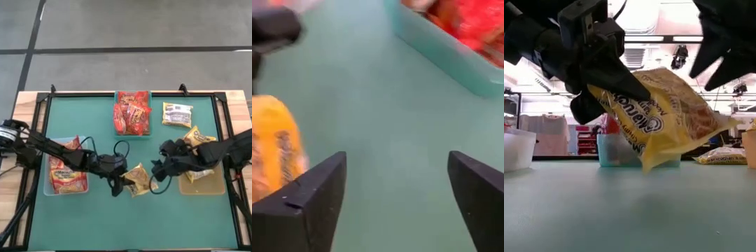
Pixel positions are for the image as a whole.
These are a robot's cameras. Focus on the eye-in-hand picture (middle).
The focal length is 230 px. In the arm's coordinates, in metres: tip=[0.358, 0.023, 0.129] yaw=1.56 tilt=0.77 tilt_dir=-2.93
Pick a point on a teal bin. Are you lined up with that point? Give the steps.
Teal bin: pixel (466, 63)
Where the gripper would land if it went straight down: (420, 194)
Error right in the image ~ 0.056 m
Error up in the image ~ 0.122 m
Image right, in the arm's axes = (cos(yaw), sin(yaw)) = (cos(1.56), sin(1.56)) = (0.011, 1.000)
Image up, in the arm's axes = (-sin(yaw), cos(yaw)) = (-1.000, 0.011)
Move = error right * image right + error up * image up = 0.056 * (0.011, 1.000) + 0.122 * (-1.000, 0.011) = (-0.121, 0.057) m
Goal = tip + move = (0.358, 0.023) + (-0.121, 0.057) = (0.237, 0.080) m
Distance to move = sqrt((-0.121)**2 + 0.057**2) = 0.134 m
Lined up (within 0.02 m)? 0.134 >= 0.02, so no
